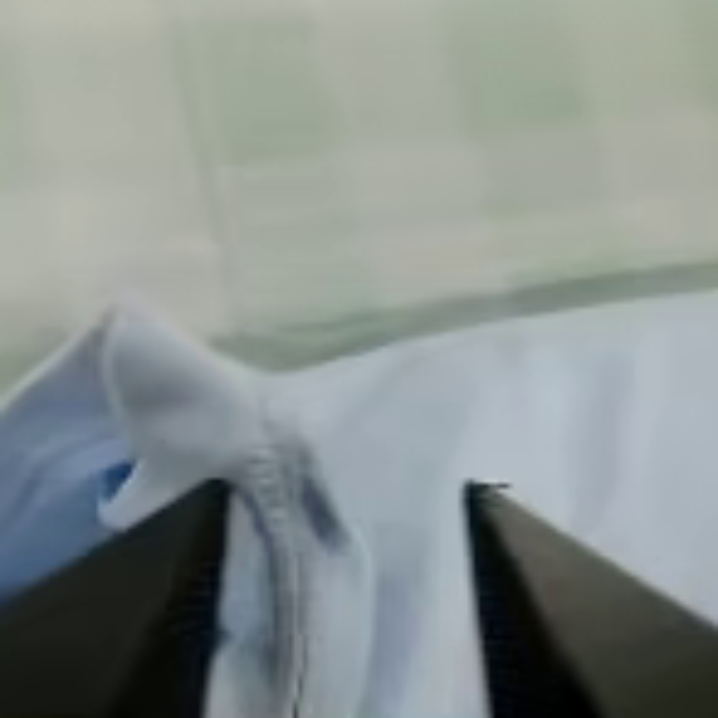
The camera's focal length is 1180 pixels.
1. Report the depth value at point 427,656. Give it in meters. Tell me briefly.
0.282 m, roughly.
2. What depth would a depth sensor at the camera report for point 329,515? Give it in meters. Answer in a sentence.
I'd say 0.283 m.
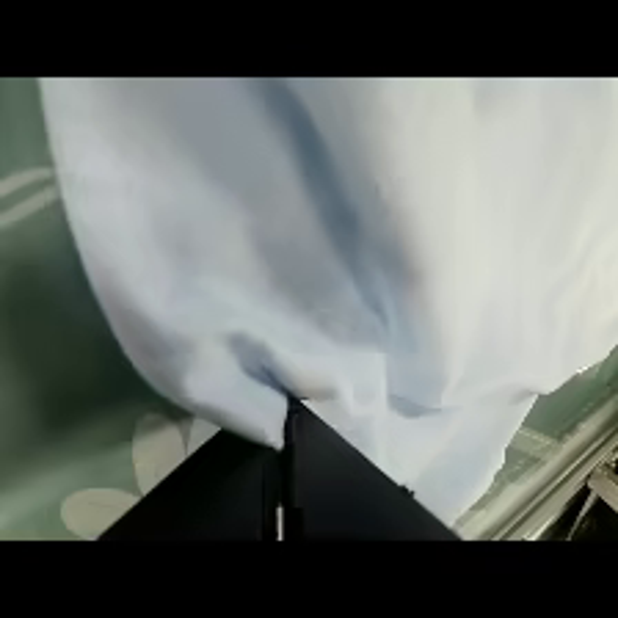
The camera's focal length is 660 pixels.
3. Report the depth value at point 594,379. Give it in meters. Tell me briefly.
0.458 m, roughly.
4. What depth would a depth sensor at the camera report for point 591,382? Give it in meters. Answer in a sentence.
I'd say 0.458 m.
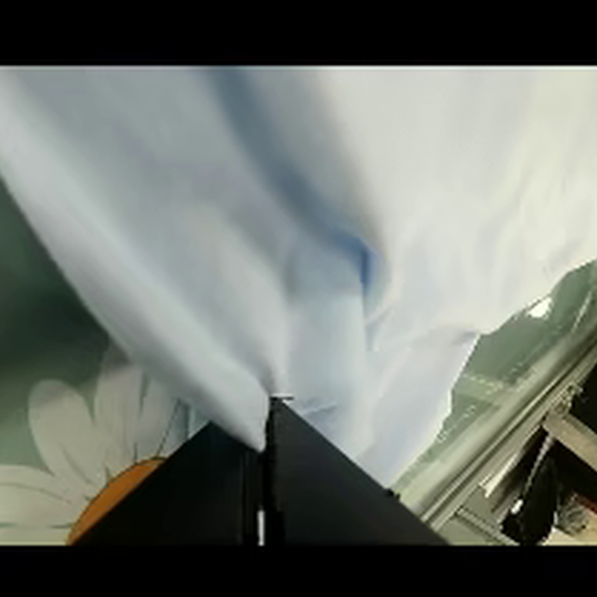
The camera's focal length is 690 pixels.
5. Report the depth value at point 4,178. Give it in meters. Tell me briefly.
0.115 m, roughly.
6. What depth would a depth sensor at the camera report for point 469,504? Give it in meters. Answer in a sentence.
I'd say 0.467 m.
